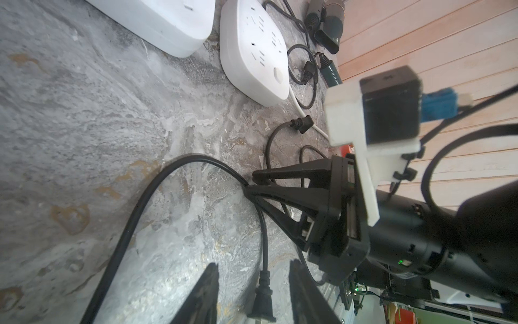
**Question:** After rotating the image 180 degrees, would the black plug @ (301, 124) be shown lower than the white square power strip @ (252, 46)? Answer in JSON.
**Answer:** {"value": "no"}

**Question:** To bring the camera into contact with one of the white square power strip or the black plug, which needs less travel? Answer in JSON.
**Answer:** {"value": "the white square power strip"}

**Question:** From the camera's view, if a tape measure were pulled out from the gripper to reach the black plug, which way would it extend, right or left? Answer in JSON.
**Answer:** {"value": "right"}

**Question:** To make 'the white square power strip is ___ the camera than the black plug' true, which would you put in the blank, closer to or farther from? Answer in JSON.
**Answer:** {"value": "closer to"}

